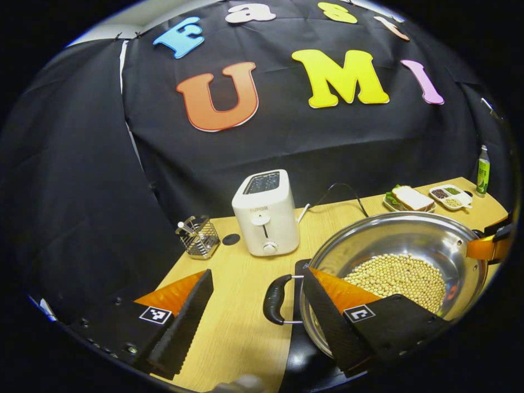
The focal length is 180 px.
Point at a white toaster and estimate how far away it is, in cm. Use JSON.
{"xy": [265, 213], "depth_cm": 33.1}
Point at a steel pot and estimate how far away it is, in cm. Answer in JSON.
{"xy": [407, 239], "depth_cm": 21.9}
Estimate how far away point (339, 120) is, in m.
0.52
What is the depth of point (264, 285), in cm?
30.2
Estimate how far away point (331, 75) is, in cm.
45.9
